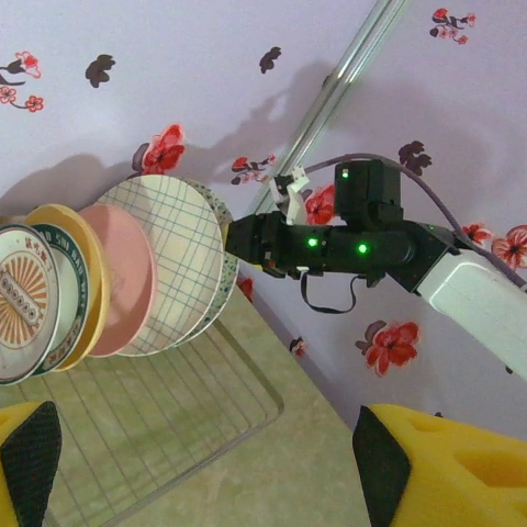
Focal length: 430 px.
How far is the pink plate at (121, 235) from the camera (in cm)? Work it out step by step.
Actual size ≈ 17.6 cm
Edge pixels: (115, 206), (125, 346)
Apparent size = √((125 − 115)² + (346 − 206)²) = 140 px
Distance from the camera = focal length × actual size ÷ apparent size = 430 × 17.6 ÷ 140 = 54.1 cm
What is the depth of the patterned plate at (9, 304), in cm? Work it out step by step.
Actual size ≈ 17.8 cm
Edge pixels: (9, 225), (9, 383)
Apparent size = 383 − 225 = 158 px
Distance from the camera = focal length × actual size ÷ apparent size = 430 × 17.8 ÷ 158 = 48.4 cm
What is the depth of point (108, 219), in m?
0.558
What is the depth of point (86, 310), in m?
0.463
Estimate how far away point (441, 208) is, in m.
0.630
